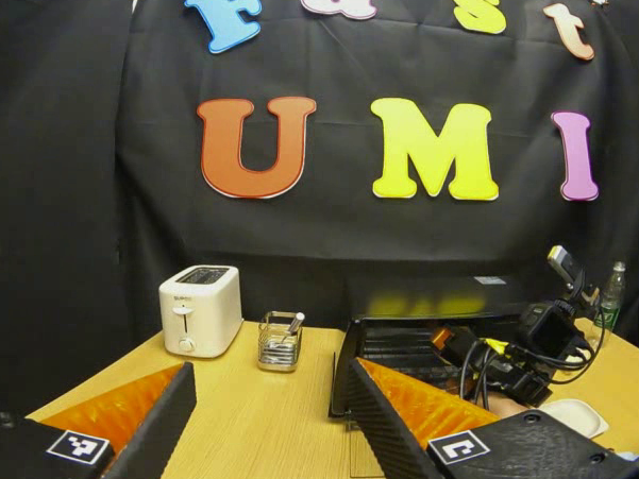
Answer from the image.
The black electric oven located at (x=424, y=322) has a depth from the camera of 36 cm.
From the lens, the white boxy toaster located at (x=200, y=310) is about 53 cm away.
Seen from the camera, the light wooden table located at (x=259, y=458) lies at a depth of 32 cm.
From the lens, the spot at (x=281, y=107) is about 78 cm away.
